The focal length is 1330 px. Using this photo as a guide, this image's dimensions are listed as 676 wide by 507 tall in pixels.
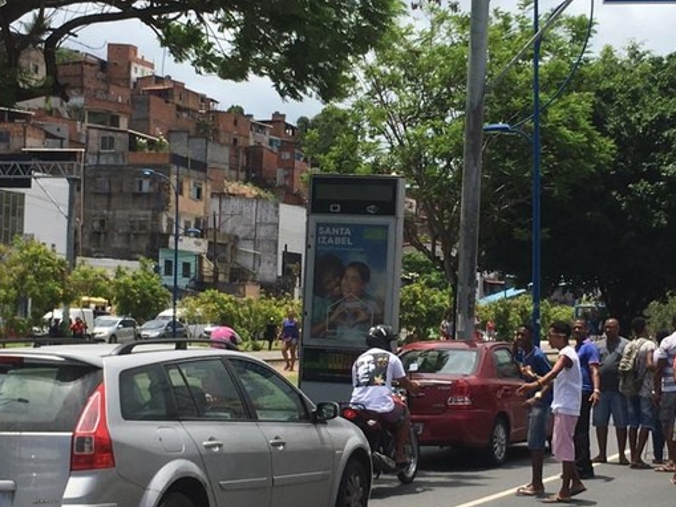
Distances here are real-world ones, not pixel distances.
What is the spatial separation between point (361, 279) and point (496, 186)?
616 inches

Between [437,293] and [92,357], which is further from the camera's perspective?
[437,293]

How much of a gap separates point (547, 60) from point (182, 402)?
24.2m

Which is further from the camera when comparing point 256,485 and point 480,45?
point 480,45

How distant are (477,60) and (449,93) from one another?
8.58 meters

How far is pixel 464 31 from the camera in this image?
31047 mm

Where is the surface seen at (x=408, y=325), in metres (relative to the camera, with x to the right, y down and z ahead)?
(2.33, 2.39, 43.78)

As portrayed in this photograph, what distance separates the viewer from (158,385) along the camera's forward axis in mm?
8234

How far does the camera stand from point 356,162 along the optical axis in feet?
101

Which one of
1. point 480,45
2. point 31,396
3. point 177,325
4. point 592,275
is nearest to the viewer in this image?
point 31,396

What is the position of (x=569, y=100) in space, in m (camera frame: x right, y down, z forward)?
(5.45, -3.63, 31.07)

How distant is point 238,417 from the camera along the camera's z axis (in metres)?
8.90

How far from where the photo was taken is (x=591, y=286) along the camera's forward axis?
3766cm

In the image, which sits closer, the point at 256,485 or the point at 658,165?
the point at 256,485

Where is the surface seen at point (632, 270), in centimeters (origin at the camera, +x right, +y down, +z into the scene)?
(788, 44, 3496)

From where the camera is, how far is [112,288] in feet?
212

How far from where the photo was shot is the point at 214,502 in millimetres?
8365

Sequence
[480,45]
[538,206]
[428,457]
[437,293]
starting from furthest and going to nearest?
[437,293], [538,206], [480,45], [428,457]

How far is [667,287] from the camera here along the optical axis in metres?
37.0

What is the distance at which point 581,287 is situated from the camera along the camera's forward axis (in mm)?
37689

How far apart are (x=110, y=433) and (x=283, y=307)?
49.7 metres

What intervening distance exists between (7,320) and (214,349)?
3573cm

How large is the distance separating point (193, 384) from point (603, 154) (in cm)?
2465
